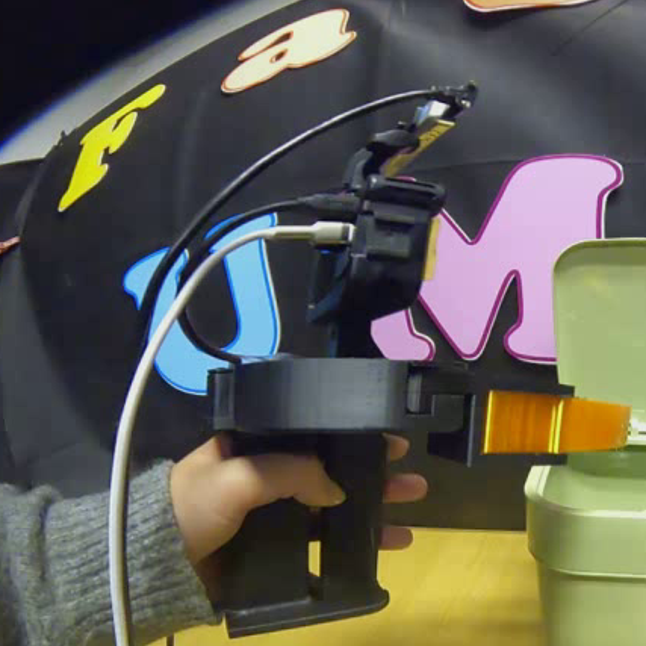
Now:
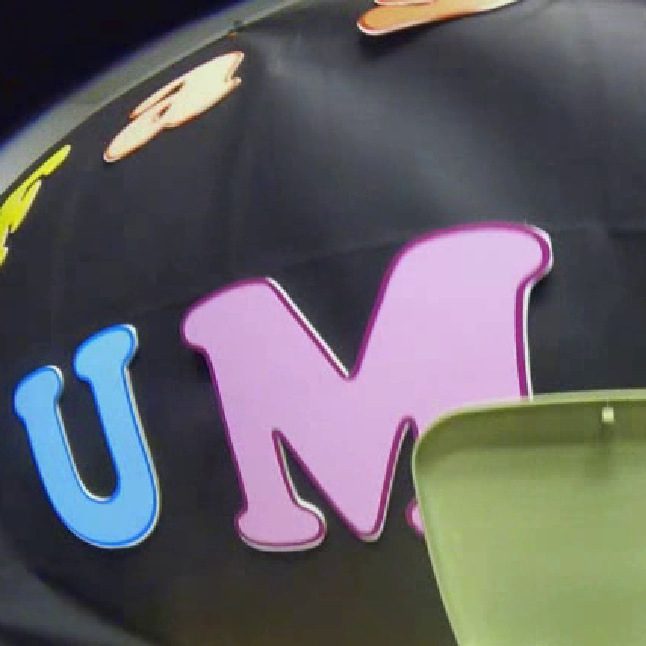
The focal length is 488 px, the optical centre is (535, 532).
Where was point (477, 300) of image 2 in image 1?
[570, 200]
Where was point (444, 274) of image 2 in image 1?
[546, 183]
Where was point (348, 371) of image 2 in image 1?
[471, 239]
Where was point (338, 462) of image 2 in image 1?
[454, 304]
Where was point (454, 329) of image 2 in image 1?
[553, 217]
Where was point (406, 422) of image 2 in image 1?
[512, 274]
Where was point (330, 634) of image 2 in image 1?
[414, 460]
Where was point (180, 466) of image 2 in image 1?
[305, 316]
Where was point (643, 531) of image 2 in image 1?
out of view
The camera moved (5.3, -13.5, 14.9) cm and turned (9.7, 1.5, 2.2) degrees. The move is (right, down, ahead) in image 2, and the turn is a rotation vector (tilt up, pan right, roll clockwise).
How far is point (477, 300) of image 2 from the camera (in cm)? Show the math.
Match in image 1: (570, 200)
Lens distortion: too large to triangulate
Depth by eye ≈ 31.7 cm
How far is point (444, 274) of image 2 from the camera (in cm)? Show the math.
Match in image 1: (546, 183)
Lens distortion: too large to triangulate
Depth by eye ≈ 30.7 cm
